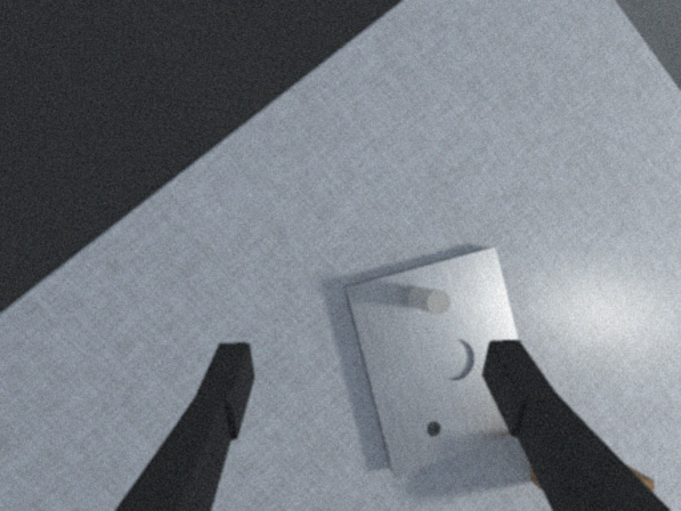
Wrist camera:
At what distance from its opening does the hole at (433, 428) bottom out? roughly 0.9 cm
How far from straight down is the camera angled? roughly 10°
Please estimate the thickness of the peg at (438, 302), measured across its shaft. roughly 1.7 cm
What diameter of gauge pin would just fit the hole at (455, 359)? roughly 3.3 cm
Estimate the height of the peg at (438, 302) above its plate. roughly 3.7 cm
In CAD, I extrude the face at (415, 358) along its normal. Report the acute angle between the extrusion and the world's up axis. roughly 0°
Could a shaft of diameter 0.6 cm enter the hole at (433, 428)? yes
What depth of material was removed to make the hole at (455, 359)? roughly 0.4 cm
